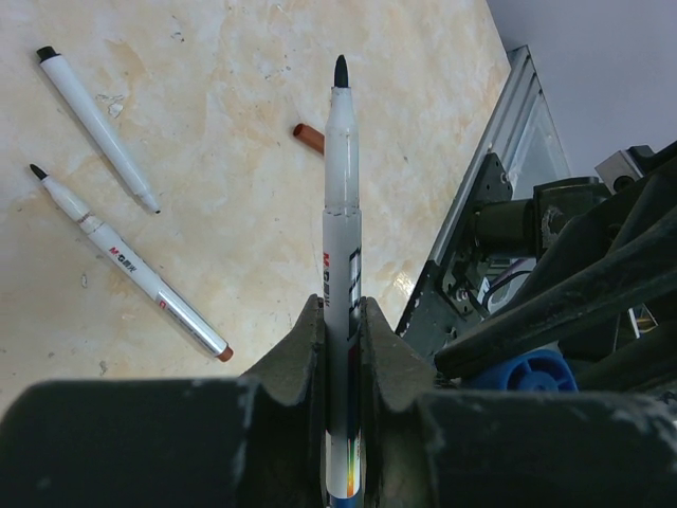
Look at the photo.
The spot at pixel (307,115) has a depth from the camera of 295 mm.
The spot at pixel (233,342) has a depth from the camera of 250 mm.
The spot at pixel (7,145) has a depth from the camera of 174 mm.
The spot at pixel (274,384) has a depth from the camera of 75 mm.
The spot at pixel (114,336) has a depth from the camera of 203 mm.
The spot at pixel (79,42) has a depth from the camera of 193 mm.
